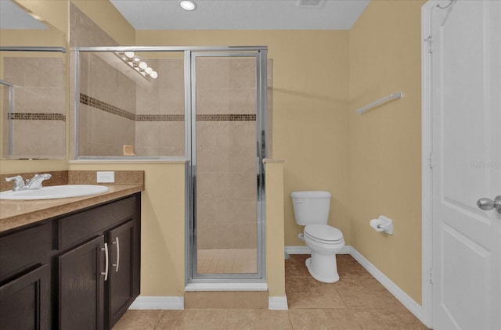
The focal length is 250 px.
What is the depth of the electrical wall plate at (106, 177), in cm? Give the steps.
Edge pixels: (96, 177), (114, 177)
Actual size ~ 13.2 cm
Size in pixels = 114 - 96 = 18 px
Depth = focal length * actual size / size in pixels = 250 * 13.2 / 18 = 183.3 cm
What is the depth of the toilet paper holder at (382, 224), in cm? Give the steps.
Edge pixels: (369, 220), (393, 227)
Actual size ~ 19.8 cm
Size in pixels = sqrt((393 - 369)**2 + (227 - 220)**2) = 25 px
Depth = focal length * actual size / size in pixels = 250 * 19.8 / 25 = 198.0 cm
